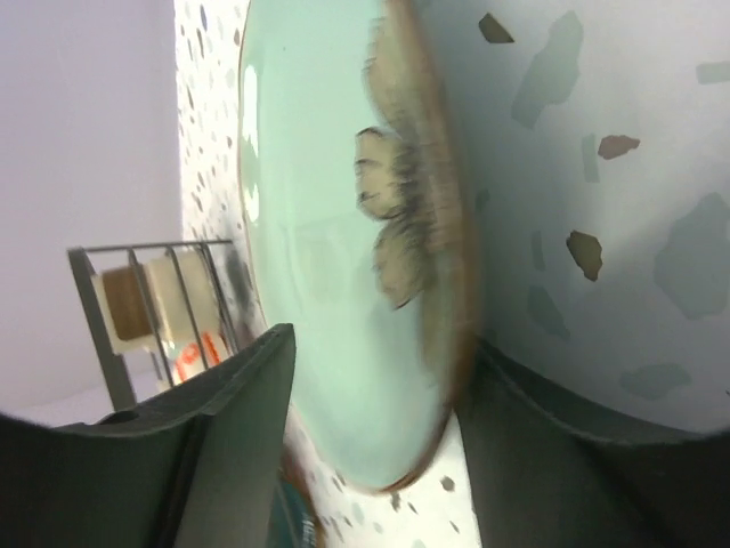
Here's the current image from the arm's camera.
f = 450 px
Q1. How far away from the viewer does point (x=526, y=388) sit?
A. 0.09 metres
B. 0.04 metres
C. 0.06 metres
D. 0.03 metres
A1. A

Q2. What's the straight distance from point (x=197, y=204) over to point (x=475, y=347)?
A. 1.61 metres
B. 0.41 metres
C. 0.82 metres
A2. B

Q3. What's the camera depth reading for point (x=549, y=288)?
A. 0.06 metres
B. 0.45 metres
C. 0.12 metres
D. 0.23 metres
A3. C

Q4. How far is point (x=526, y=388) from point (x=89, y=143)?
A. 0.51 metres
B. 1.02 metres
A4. A

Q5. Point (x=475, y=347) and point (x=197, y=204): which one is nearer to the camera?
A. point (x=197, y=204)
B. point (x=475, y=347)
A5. B

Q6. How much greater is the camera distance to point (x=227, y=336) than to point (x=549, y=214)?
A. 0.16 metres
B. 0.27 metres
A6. B

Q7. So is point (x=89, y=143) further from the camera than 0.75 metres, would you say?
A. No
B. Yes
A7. A

